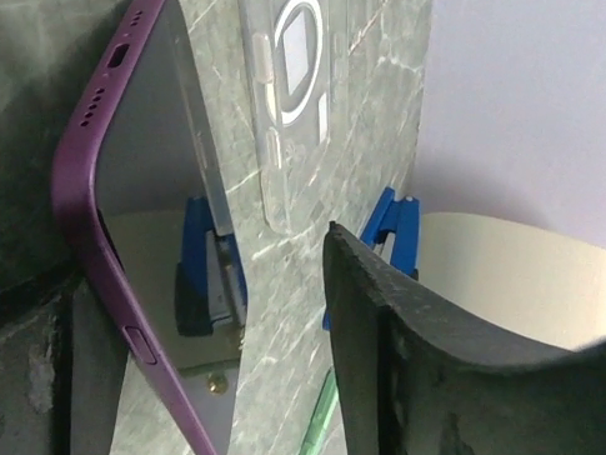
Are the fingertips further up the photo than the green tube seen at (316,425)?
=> Yes
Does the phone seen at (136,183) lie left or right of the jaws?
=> Left
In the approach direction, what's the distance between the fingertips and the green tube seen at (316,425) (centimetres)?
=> 3.9 centimeters
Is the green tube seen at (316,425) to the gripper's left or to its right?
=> Right
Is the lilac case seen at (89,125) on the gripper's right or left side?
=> Left
